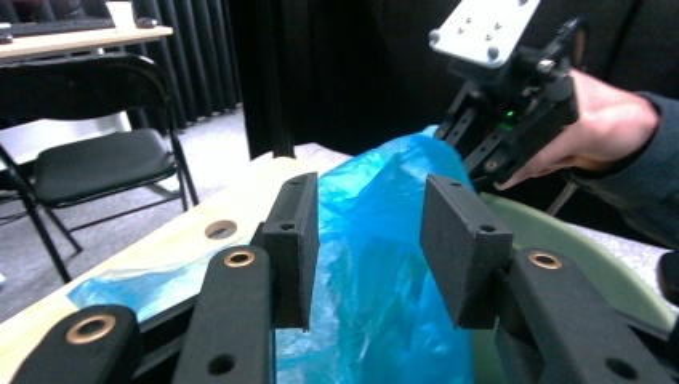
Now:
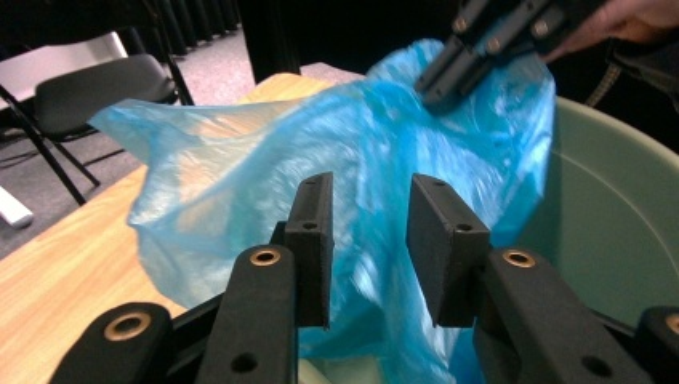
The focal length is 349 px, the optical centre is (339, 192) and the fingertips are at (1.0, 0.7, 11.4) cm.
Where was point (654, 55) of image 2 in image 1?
[605, 179]
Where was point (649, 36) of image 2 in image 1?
[596, 166]
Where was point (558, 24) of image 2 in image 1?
[504, 163]
